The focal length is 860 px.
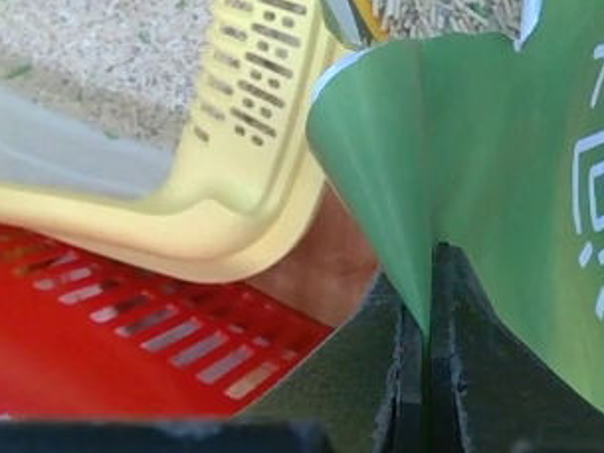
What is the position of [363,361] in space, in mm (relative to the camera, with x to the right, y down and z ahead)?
(7, 14, 94)

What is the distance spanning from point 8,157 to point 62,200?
123mm

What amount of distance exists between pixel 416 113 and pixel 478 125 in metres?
0.02

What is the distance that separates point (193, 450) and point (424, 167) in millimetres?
89

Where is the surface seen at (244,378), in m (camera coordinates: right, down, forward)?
(-0.024, 0.069, 0.405)

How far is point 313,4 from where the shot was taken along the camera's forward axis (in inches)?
13.27

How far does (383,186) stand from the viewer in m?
0.11

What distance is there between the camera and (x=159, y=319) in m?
0.43

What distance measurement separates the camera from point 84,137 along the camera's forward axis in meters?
0.52

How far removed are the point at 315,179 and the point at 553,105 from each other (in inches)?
8.31

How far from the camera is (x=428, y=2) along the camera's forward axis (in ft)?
0.53

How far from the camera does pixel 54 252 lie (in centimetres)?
46.0

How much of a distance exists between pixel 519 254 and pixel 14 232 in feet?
1.17

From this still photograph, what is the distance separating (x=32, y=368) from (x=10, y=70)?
237mm

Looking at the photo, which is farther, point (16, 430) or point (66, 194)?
point (66, 194)

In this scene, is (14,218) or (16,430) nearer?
(16,430)

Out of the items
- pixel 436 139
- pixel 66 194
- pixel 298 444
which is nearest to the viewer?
pixel 298 444

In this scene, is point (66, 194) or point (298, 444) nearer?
point (298, 444)

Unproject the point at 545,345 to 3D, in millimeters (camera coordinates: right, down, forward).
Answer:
(49, 24, 169)

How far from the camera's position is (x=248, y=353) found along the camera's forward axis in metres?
0.43

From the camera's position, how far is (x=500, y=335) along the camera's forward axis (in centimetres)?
10.1

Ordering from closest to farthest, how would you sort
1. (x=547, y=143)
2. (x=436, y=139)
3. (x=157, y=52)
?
(x=436, y=139), (x=547, y=143), (x=157, y=52)

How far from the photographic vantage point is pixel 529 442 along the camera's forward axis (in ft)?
0.23
